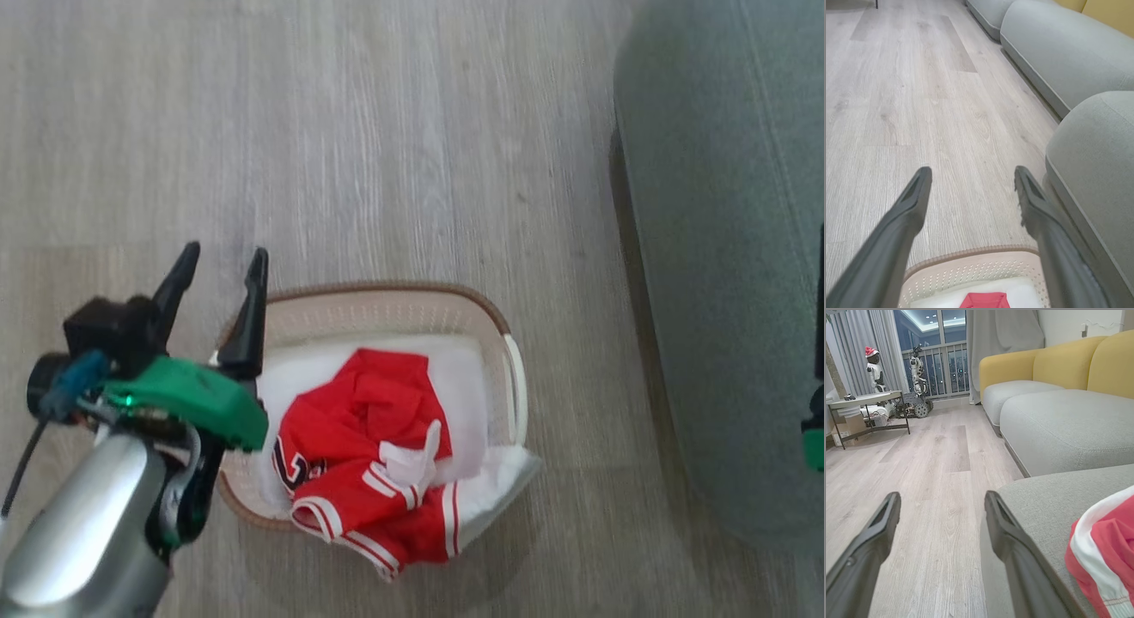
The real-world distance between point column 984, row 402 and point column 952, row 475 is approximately 4 ft.
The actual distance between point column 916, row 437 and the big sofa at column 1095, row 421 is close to 5 ft.
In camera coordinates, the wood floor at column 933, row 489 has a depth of 4 ft.
